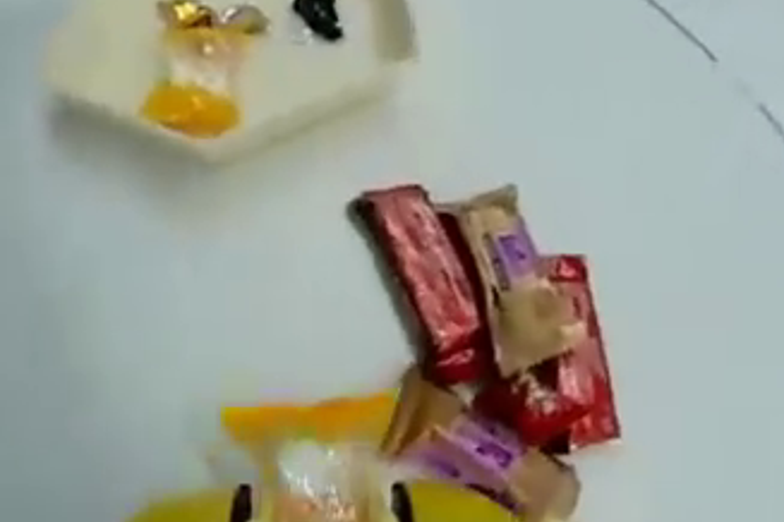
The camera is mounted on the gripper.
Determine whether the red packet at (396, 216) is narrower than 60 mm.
yes
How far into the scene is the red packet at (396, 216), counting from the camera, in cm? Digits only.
21.0
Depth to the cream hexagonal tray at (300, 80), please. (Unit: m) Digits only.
0.257
